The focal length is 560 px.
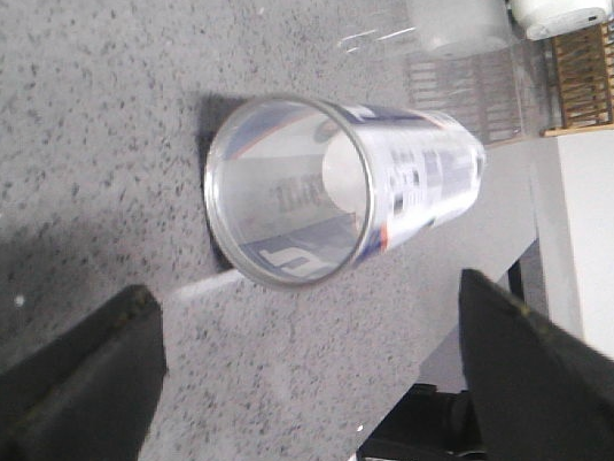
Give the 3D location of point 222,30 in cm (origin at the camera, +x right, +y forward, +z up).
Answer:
(-3.8, 24.9, 9.0)

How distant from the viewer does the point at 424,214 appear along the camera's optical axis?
0.773ft

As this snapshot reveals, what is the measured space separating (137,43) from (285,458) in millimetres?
185

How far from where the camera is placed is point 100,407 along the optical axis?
86 millimetres

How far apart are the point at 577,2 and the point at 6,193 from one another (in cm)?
94.0

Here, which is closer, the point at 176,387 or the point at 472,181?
the point at 176,387

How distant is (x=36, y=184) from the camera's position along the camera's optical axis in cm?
16.5

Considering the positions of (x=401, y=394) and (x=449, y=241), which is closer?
(x=401, y=394)

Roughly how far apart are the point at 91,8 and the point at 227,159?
7.4 centimetres

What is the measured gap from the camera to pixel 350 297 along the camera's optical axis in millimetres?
331

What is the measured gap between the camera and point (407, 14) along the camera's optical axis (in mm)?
486

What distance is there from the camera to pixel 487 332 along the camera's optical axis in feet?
0.33

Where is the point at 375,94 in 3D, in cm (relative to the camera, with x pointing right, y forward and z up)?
(5.0, 40.0, 9.8)

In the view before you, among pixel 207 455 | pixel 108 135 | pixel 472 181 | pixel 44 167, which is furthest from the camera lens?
pixel 472 181

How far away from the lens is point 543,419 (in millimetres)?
82

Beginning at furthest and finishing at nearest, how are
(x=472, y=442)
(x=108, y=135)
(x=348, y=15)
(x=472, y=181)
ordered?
(x=472, y=442) > (x=348, y=15) > (x=472, y=181) > (x=108, y=135)

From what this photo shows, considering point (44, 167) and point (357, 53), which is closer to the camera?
point (44, 167)

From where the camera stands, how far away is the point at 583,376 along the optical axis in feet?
0.25

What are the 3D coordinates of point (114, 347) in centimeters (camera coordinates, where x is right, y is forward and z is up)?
(-3.0, 9.0, -1.8)

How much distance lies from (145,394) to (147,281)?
3.78 inches

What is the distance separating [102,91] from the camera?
0.19 metres

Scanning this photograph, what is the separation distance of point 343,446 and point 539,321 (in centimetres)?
23.7

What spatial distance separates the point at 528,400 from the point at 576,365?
0.038 ft
